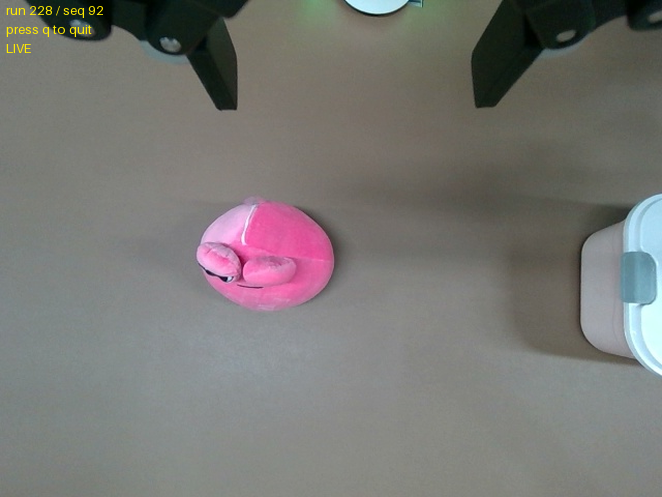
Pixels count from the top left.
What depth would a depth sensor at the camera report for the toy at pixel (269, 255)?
about 496 millimeters
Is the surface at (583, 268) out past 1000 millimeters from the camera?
no
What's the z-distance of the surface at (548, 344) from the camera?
about 630 millimeters
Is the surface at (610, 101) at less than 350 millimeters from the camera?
no
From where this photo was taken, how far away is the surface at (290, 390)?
about 607 millimeters
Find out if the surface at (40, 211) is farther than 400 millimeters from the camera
yes
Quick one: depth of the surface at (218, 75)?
about 127 millimeters
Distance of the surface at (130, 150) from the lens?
about 662 millimeters
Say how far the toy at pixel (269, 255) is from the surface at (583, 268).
about 488 millimeters
